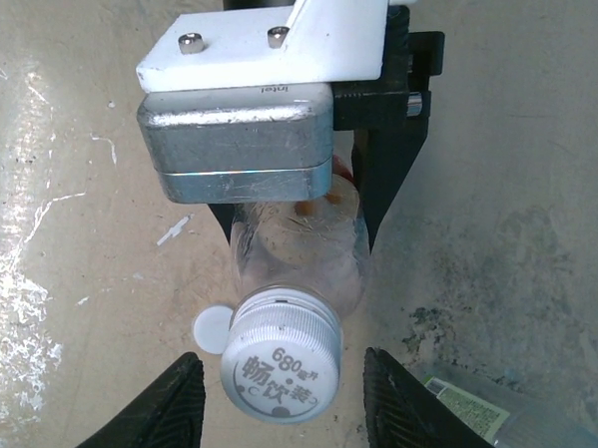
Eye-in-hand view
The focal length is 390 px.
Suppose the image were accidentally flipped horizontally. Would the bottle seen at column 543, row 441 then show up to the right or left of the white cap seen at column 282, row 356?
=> Left.
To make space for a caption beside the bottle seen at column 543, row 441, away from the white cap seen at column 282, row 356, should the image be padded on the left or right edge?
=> Right.
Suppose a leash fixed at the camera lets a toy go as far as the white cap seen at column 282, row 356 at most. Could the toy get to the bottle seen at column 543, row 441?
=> No.
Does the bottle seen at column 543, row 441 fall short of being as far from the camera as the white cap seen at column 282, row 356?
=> No.
